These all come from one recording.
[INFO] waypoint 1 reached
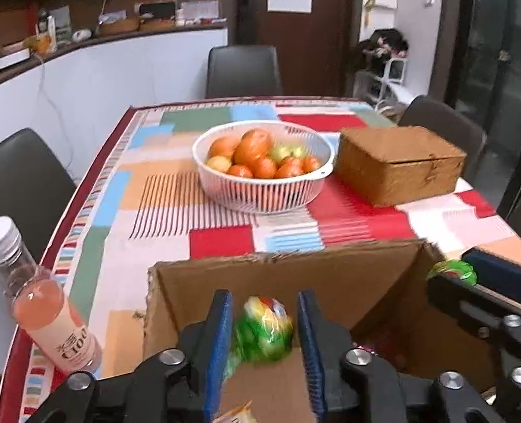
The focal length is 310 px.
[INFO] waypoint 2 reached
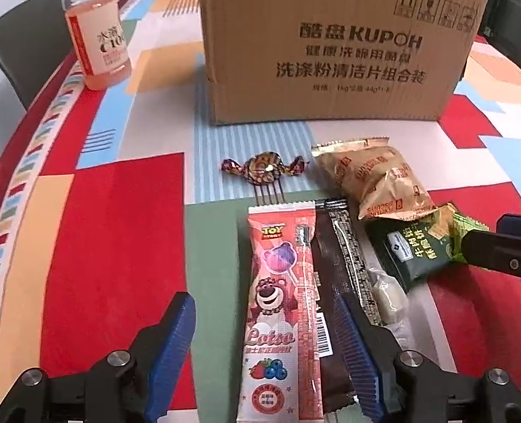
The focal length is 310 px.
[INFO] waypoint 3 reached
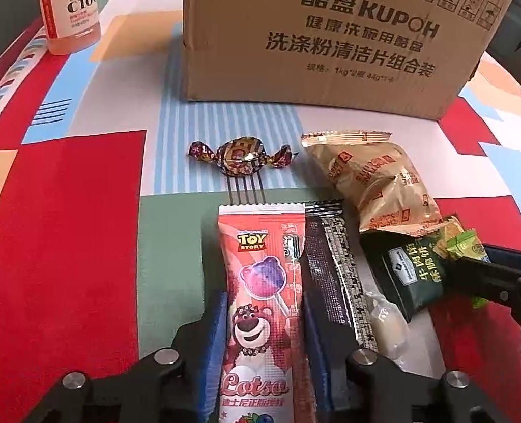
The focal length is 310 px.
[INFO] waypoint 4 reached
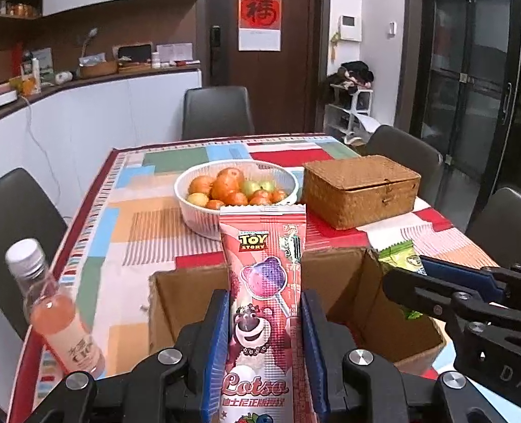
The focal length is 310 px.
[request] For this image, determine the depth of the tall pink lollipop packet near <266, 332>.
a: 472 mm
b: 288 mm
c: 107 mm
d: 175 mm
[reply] c
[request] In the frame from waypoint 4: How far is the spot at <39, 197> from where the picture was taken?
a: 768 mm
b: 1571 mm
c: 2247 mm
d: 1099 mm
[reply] a
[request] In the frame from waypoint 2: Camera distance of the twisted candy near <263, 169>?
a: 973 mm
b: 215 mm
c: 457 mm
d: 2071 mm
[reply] b
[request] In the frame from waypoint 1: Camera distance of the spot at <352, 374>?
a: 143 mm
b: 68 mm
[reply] b
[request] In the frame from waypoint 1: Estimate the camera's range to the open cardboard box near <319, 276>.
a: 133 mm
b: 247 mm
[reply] b
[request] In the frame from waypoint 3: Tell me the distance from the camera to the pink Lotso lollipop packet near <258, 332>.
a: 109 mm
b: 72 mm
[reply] a
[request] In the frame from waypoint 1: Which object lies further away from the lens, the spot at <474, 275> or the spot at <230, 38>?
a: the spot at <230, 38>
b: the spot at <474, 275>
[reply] a
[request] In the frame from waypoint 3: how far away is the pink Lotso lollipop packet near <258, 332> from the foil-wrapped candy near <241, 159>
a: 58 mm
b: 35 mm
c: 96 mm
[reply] c
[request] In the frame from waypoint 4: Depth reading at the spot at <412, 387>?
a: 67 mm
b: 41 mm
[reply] a
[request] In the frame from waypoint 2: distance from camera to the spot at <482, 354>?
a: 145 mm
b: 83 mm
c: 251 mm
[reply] a
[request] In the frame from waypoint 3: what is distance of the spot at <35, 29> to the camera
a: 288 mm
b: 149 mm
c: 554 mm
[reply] a
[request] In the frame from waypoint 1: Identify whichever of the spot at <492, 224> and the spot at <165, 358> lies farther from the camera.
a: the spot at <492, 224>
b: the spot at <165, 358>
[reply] a
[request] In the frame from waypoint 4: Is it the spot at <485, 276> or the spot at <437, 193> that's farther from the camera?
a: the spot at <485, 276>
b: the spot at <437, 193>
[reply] b
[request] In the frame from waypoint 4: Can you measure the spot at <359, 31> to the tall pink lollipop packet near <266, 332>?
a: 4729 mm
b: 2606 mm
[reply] b
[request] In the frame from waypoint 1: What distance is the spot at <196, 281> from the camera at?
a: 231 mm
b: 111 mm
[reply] a
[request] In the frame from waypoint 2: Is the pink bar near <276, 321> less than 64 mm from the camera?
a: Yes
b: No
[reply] b
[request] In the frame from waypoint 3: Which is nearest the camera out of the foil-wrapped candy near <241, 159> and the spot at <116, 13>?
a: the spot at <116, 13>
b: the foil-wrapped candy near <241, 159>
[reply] b
